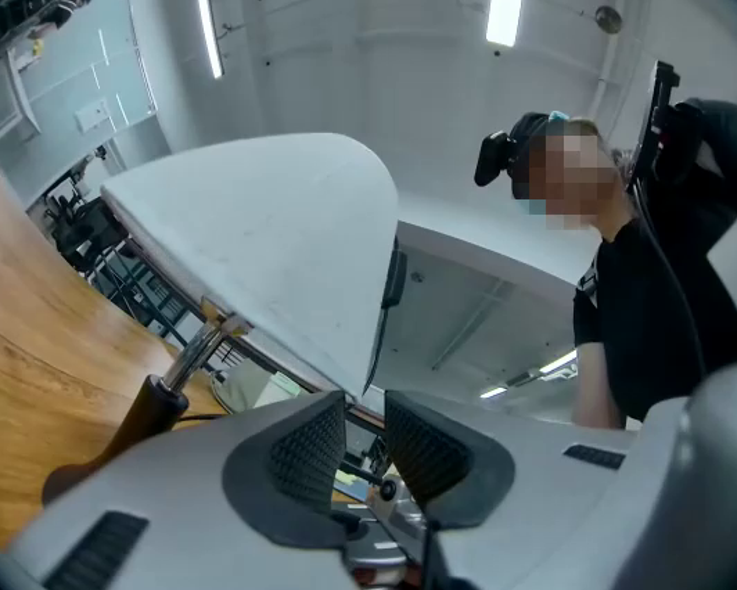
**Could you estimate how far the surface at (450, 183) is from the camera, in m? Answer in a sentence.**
The range from the camera to the surface at (450, 183) is 1.90 metres.

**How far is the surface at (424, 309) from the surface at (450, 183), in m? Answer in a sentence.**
The surface at (450, 183) lies at a distance from the surface at (424, 309) of about 2.25 metres.

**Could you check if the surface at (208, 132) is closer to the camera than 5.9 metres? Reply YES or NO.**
YES.

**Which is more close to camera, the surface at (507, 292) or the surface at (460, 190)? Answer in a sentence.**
Measured from the camera, the closer of the surface at (507, 292) and the surface at (460, 190) is the surface at (460, 190).

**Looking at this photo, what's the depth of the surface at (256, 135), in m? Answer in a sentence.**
Judging by eye, the surface at (256, 135) is 2.56 metres from the camera.

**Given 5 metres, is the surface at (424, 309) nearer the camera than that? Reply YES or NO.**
YES.

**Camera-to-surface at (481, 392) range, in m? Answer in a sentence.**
The picture puts the surface at (481, 392) at a depth of 4.80 metres.

